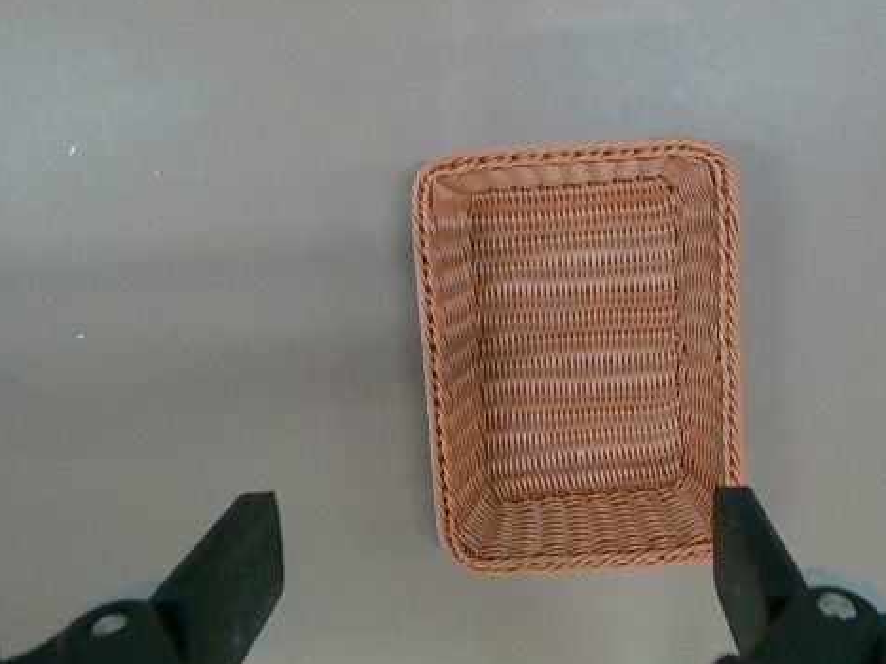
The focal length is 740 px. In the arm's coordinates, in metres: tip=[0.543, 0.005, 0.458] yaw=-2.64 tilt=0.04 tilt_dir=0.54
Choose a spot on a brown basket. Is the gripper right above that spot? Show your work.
Brown basket: pixel (577, 264)
Spot straight below the gripper: (553, 243)
Error right in the image ≈ 0.019 m
Error up in the image ≈ -0.019 m
Image right, in the arm's axes = (cos(yaw), sin(yaw)) = (cos(-2.64), sin(-2.64)) = (-0.877, -0.481)
Image up, in the arm's axes = (-sin(yaw), cos(yaw)) = (0.481, -0.877)
Move = error right · image right + error up · image up = 0.019 · (-0.877, -0.481) + (-0.019) · (0.481, -0.877) = (-0.026, 0.008) m
New position = tip + move = (0.543, 0.005) + (-0.026, 0.008) = (0.517, 0.013) m
Length of the move = √((-0.026)² + 0.008²) = 0.027 m
Lined up (within 0.02 m)? 0.027 ≥ 0.02, so no
